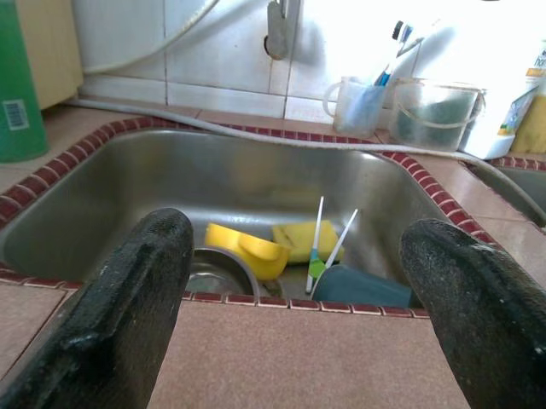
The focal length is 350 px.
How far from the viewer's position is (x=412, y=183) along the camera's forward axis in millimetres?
439

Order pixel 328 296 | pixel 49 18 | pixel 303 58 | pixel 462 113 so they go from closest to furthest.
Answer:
1. pixel 328 296
2. pixel 49 18
3. pixel 462 113
4. pixel 303 58

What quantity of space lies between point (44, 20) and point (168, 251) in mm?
457

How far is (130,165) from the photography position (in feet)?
1.519

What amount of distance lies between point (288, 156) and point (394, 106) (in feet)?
0.540

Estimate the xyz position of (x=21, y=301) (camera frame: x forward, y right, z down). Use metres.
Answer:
(0.190, -0.141, 0.056)

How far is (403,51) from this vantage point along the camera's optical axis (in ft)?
1.491

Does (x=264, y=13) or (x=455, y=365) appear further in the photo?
(x=264, y=13)

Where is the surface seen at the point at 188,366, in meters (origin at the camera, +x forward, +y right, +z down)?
(0.167, -0.043, 0.081)

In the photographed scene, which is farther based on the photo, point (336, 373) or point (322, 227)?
point (322, 227)

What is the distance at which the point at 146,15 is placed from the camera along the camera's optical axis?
492 mm

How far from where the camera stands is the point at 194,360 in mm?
171

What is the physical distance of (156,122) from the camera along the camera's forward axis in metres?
0.487

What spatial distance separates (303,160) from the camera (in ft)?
1.659

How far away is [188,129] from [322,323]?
1.214ft

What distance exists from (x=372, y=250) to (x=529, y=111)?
33.8cm

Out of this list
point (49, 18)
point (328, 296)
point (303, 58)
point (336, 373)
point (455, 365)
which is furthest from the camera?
point (303, 58)

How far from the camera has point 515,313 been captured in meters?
0.061

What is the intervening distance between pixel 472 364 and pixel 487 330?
0.011m

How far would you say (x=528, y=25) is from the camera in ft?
1.414

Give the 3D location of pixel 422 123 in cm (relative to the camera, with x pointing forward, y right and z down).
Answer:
(45.9, 19.8, -10.5)

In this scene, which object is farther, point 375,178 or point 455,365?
point 375,178

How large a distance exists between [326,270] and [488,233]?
0.549 feet
